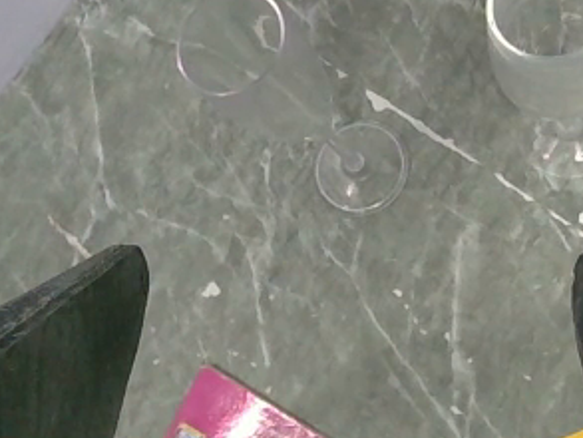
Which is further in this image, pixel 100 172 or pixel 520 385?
pixel 100 172

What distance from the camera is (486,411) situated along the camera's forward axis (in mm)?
477

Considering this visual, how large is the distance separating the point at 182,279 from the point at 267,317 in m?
0.073

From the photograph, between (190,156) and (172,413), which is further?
(190,156)

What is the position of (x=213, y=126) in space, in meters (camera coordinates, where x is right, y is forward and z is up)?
(-0.057, 0.594, 0.070)

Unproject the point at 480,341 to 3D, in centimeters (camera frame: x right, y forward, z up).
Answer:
(11.9, 48.8, -7.7)

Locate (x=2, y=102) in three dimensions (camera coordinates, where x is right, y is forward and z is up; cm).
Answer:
(-24.1, 67.4, 9.9)

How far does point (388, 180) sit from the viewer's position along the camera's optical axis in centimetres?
53.3

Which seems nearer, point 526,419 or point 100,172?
point 526,419

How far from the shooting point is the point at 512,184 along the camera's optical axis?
1.643ft

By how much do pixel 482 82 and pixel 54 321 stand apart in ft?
1.494

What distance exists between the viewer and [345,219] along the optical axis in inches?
21.21

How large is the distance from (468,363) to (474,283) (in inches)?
1.98

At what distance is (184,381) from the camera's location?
557mm

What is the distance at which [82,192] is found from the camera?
2.047ft

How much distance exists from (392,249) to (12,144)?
0.337 m

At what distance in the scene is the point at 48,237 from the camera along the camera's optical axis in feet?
2.053

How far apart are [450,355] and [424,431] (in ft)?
0.161

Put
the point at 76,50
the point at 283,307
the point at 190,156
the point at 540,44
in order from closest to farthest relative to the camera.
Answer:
the point at 540,44 < the point at 283,307 < the point at 190,156 < the point at 76,50

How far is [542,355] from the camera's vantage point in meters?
0.471

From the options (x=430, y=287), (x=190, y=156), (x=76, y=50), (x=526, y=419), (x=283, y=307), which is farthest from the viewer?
(x=76, y=50)

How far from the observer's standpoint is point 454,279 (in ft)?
1.645
